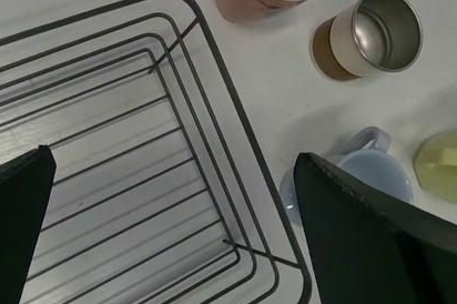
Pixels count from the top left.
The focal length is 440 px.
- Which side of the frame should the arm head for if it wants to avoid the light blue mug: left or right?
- Left
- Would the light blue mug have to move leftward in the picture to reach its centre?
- Yes
